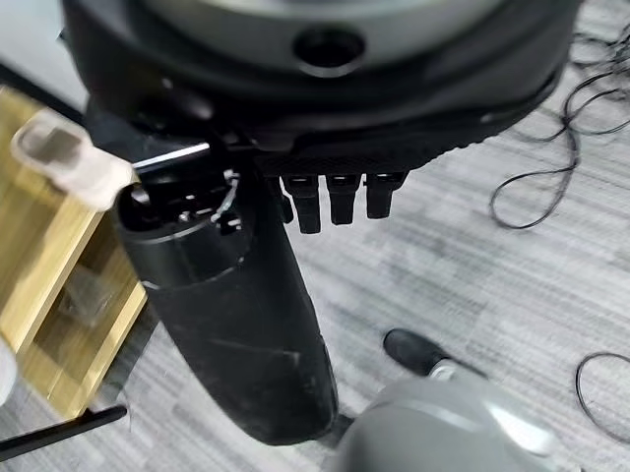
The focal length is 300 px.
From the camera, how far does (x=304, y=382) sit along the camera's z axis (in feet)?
0.278

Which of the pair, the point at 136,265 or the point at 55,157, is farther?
the point at 55,157

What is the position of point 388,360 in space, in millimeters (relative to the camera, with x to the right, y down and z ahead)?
(151, 232, 601)

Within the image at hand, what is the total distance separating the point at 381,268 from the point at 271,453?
18.22 inches

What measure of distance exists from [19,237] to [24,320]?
0.533ft

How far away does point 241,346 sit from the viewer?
2.89 inches

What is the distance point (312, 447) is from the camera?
2.015ft

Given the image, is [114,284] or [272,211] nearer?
[272,211]

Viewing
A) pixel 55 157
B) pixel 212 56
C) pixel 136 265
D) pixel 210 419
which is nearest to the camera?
pixel 212 56

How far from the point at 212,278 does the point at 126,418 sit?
0.930m

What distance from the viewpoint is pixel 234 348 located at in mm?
73

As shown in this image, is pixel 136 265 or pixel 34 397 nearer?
pixel 136 265

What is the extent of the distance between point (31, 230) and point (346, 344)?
0.654 m

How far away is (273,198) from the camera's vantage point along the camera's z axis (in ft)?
0.238

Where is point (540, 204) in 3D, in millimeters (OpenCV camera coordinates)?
(442, -82, 578)

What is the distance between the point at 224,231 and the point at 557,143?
29.85 inches

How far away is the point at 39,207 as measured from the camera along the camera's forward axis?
22.24 inches

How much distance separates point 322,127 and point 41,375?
1.005m

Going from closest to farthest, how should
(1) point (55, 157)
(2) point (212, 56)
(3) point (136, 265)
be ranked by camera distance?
(2) point (212, 56) < (3) point (136, 265) < (1) point (55, 157)

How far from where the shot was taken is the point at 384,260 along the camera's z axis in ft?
2.098

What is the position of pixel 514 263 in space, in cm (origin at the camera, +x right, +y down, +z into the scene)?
(38.5, 3.3, 57.1)

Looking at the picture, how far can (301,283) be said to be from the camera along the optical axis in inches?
3.32

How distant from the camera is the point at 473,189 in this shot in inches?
24.25
